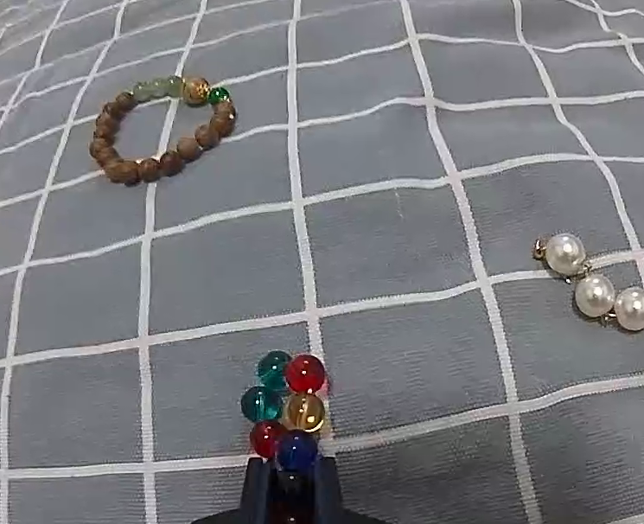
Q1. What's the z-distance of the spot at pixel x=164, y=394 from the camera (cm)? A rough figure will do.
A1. ~14 centimeters.

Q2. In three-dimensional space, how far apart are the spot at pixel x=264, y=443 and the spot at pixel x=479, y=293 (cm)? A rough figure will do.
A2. ~7 centimeters.

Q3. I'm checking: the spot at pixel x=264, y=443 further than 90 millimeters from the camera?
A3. Yes.

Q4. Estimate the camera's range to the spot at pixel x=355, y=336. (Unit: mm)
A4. ~141 millimeters.

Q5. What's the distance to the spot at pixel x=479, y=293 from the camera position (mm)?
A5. ~142 millimeters.

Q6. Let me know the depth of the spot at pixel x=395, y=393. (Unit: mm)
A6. ~132 millimeters.

